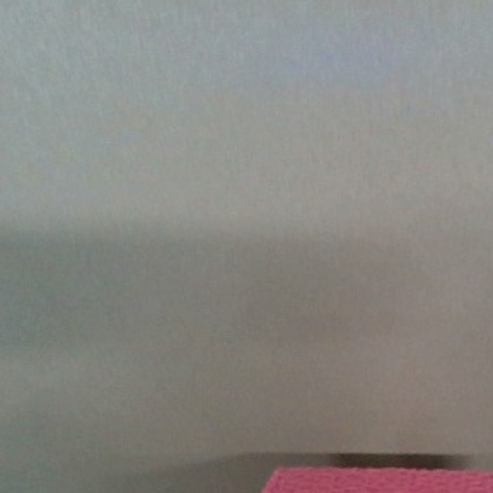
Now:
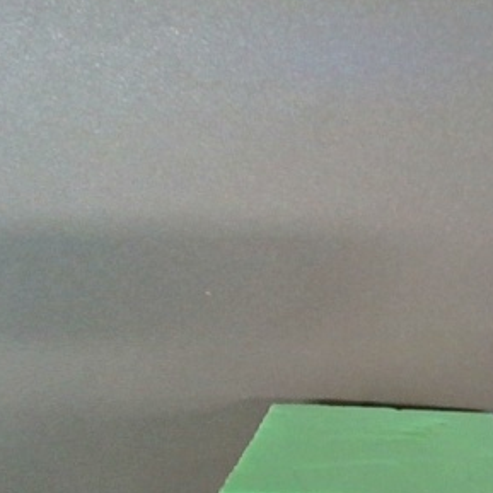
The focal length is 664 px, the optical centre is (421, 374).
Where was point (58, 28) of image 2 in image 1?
out of view
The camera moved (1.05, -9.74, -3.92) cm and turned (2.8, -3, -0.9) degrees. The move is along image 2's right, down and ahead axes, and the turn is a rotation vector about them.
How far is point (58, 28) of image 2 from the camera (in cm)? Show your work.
Match in image 1: out of view, so can't triangulate
Depth ≈ 15.7 cm
